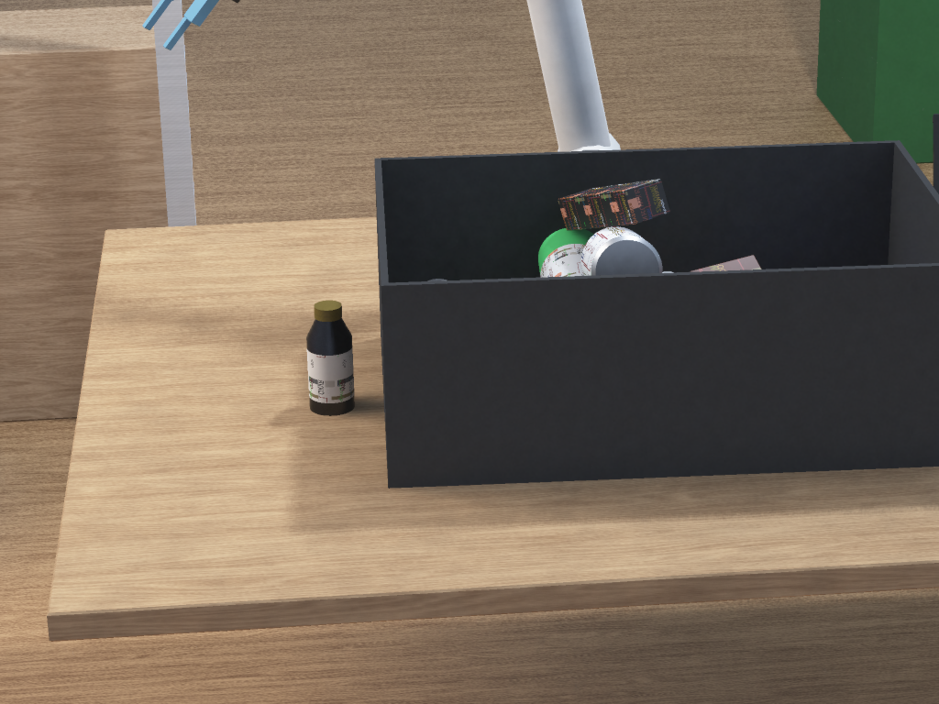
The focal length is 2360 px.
### distance camera the box located at (614,205)
Report lengths in m.
Roughly 2.51 m.

### Roughly how far is the box located at (614,205) from the spot at pixel (747,302) in the actual scene? Report lengths in m.
Roughly 0.24 m.

### For this image, determine the depth of the spot at pixel (882,197). Report lengths in m.
Roughly 2.71 m.

### Depth order question: does the spot at pixel (124,68) come after the bottle located at (330,361) going away from the camera?
Yes.

### How far off is the bottle located at (330,361) from the spot at pixel (770,361)? Report lengths in m.
Roughly 0.48 m.

